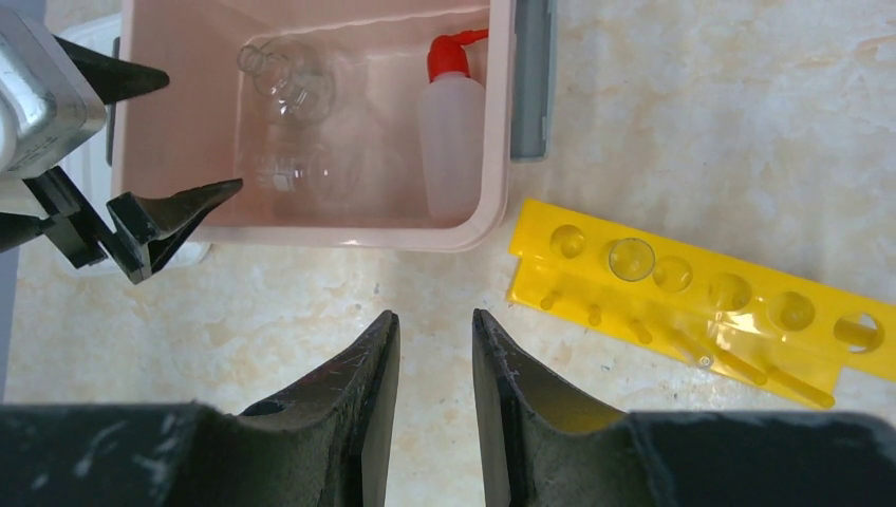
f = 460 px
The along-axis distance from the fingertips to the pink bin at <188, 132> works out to 9.7 inches.
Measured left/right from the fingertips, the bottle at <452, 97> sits 0.3 inches to the right.
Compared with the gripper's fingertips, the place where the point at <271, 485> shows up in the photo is lower.
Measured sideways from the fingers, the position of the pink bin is 8.5 inches to the left.
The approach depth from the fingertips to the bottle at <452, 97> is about 9.8 inches.
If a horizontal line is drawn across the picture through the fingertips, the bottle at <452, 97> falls above it.
